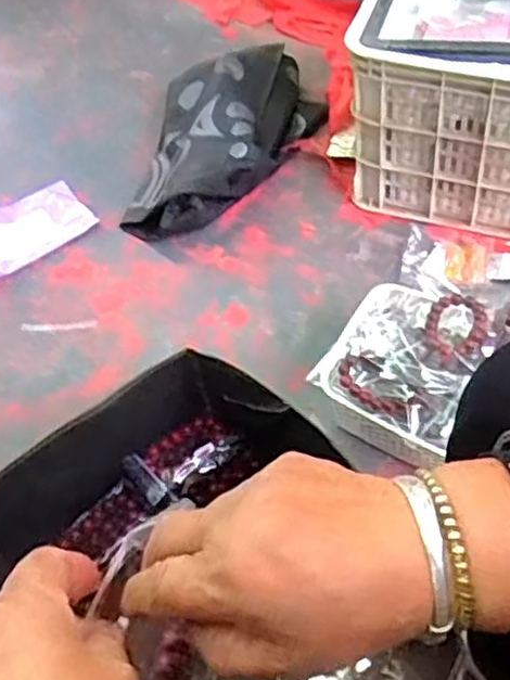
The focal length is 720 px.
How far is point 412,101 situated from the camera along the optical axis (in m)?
0.944

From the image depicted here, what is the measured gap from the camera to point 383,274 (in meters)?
1.063

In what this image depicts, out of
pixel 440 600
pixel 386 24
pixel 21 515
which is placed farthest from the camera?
pixel 386 24

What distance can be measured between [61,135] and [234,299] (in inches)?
22.50

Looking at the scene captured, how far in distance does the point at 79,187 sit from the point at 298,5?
70.9 cm

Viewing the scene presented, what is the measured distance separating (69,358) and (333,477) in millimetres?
811

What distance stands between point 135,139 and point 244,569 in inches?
45.94

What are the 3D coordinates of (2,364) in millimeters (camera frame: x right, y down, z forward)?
(-353, 31, 1068)

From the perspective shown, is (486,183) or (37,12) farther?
(37,12)

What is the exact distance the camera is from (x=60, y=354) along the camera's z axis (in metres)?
1.070

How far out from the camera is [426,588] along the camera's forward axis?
0.282 meters

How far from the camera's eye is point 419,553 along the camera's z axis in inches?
11.16

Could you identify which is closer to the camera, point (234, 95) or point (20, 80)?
point (234, 95)

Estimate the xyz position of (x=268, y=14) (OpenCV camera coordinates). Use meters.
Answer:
(0.028, -0.750, 1.580)

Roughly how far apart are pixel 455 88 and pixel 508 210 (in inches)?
9.49

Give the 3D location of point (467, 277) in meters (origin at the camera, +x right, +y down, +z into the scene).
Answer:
(0.317, -0.093, 1.044)

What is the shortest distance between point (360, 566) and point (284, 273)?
2.772 feet

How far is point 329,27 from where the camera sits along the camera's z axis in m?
1.520

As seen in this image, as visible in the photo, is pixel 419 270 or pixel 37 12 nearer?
pixel 419 270

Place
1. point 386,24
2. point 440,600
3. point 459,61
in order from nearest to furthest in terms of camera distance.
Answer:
point 440,600, point 459,61, point 386,24

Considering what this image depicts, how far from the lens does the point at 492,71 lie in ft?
2.787

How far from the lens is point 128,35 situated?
160.5cm

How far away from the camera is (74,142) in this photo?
4.505 ft
